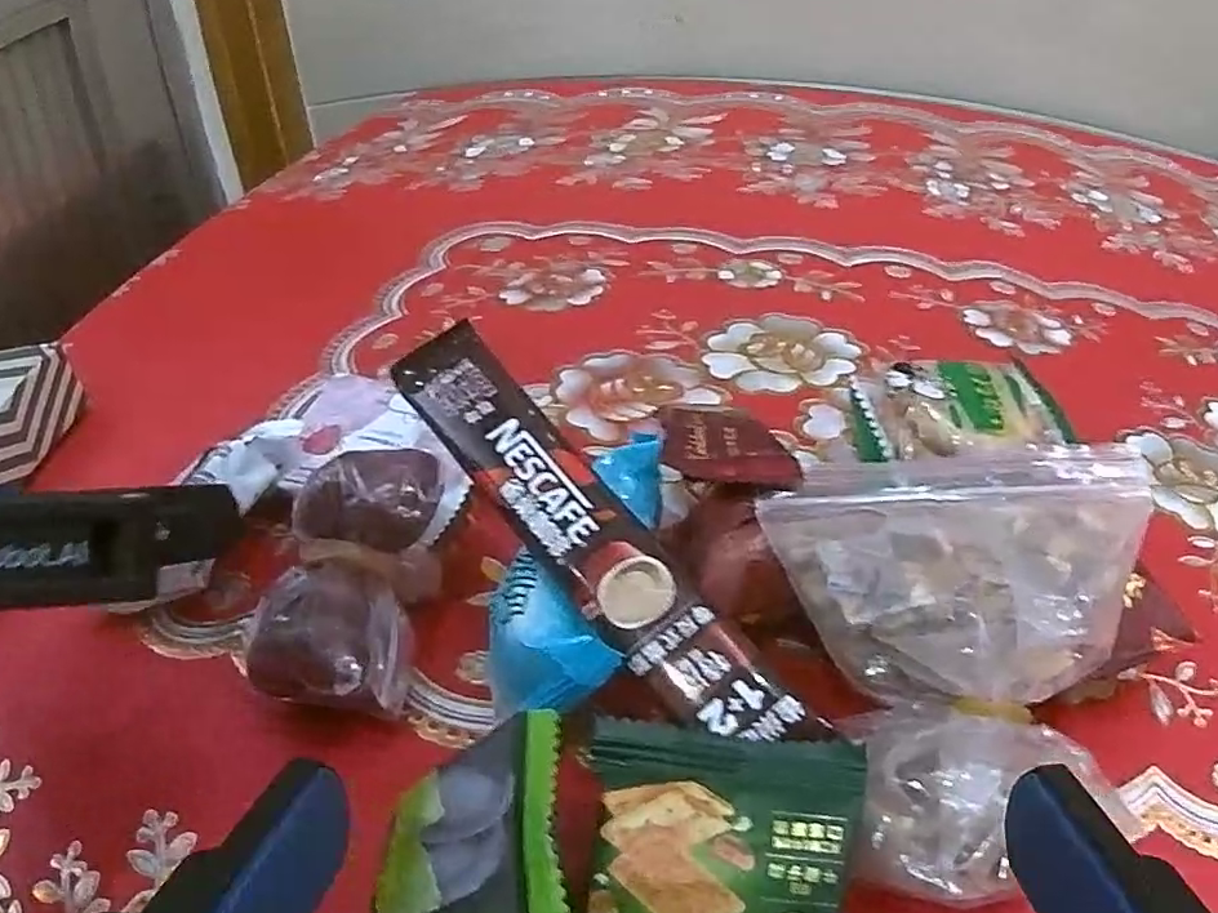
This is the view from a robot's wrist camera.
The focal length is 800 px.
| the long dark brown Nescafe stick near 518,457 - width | 0.8 inches |
